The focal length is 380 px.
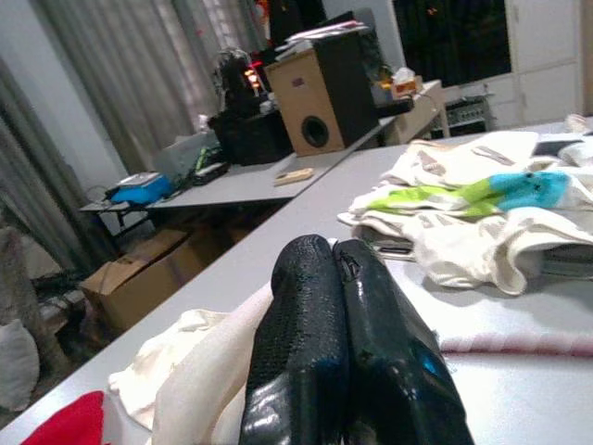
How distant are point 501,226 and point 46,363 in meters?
1.37

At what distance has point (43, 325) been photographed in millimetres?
1219

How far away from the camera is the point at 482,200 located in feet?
1.71

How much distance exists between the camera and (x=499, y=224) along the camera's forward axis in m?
0.47

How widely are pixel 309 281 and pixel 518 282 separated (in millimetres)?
440

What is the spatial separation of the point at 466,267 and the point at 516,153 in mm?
341

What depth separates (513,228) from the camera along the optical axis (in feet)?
1.44

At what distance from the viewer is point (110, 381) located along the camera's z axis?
21.61 inches

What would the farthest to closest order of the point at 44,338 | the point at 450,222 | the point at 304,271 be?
the point at 44,338 > the point at 450,222 > the point at 304,271

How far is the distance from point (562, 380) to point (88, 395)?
55.0 centimetres

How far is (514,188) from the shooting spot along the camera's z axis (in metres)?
0.48

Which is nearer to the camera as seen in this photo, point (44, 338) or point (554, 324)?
point (554, 324)

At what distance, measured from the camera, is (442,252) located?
48.6 cm

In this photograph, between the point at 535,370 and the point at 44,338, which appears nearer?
the point at 535,370

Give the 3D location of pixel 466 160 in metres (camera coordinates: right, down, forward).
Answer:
(0.322, -0.119, 0.730)

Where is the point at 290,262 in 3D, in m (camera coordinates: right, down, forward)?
(-0.002, 0.008, 0.078)

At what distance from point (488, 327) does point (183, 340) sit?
0.41 m

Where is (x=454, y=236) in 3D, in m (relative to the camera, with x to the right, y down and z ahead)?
(0.206, 0.019, 0.502)

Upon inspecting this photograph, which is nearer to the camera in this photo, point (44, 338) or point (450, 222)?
point (450, 222)

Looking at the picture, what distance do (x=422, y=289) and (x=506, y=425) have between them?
0.681ft

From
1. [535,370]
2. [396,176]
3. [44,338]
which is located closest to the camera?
[535,370]

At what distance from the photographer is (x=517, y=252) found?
16.50 inches

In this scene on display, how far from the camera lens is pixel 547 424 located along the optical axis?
0.997 feet
